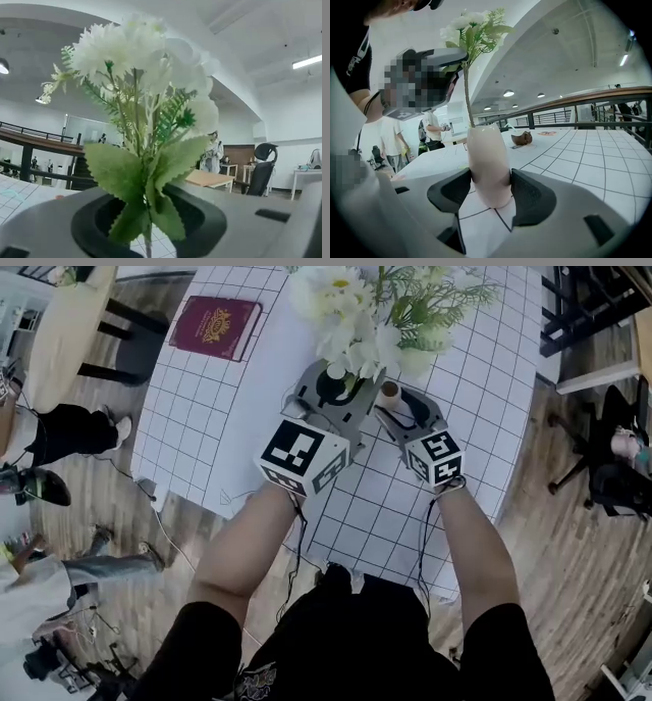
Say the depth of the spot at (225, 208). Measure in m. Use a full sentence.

From where the picture was taken, the spot at (225, 208) is about 0.06 meters away.

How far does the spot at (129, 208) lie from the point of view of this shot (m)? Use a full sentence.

In camera coordinates, the spot at (129, 208) has a depth of 0.08 meters.

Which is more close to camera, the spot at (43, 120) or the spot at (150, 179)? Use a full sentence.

The nearer to the camera, of the spot at (43, 120) and the spot at (150, 179), is the spot at (150, 179).

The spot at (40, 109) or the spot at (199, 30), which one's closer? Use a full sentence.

From the camera's viewpoint, the closer of the spot at (199, 30) and the spot at (40, 109) is the spot at (199, 30).

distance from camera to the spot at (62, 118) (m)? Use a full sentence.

From the viewpoint of this photo, the spot at (62, 118) is 4.32 meters away.

